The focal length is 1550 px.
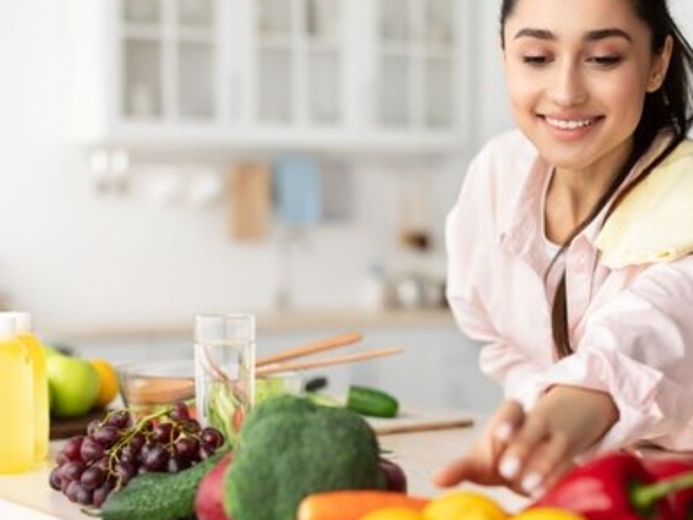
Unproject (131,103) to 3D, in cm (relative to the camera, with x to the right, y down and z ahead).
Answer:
(-73, -54, 531)

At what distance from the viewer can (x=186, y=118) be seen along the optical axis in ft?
17.7

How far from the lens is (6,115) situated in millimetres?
5357

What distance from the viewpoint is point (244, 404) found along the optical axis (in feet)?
5.87

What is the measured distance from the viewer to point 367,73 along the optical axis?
5.78 m

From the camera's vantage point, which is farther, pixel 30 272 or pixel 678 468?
pixel 30 272

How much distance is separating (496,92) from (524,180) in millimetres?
4123

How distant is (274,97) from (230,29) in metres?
0.31

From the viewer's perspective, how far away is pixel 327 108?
18.8ft

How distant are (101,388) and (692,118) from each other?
94 cm

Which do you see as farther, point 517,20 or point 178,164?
point 178,164

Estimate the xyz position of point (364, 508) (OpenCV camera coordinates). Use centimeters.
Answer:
(1, 20, 124)

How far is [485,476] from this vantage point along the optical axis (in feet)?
4.31

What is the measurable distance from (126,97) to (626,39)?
12.3ft

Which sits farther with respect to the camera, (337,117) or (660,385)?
(337,117)

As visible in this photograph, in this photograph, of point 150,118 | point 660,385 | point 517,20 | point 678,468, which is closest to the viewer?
point 678,468

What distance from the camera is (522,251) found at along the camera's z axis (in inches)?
81.6

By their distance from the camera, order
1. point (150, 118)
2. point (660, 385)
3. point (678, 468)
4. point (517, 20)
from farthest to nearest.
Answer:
point (150, 118)
point (517, 20)
point (660, 385)
point (678, 468)

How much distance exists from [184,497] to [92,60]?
13.0 ft

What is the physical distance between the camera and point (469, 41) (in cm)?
618

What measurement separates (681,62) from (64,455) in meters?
0.90

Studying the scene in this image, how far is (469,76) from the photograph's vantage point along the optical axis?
20.2 ft

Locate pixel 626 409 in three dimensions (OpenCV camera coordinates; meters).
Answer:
(0.26, 0.14, 1.46)
